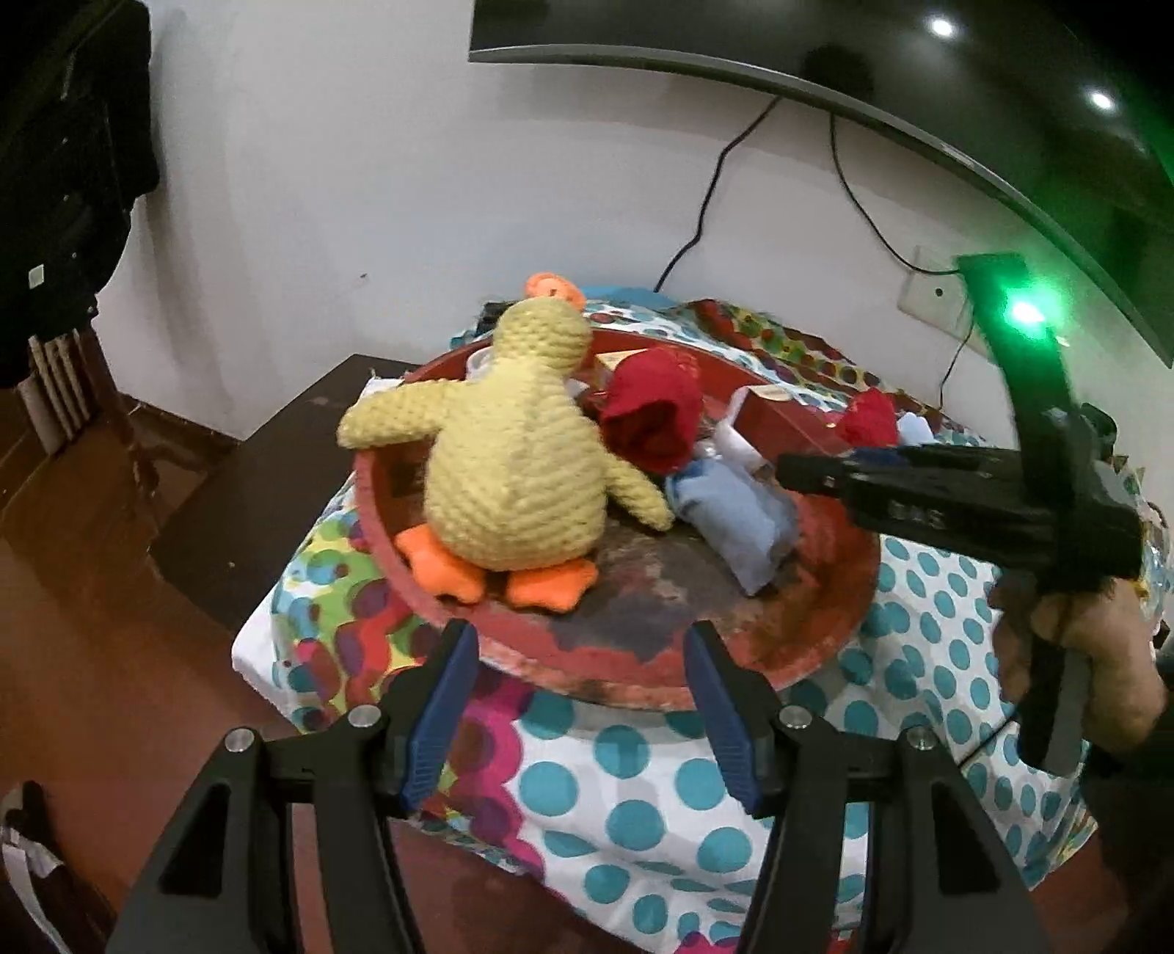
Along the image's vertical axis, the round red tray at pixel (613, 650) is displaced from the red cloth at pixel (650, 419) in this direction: down.
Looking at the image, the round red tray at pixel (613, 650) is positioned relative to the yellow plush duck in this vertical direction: down.
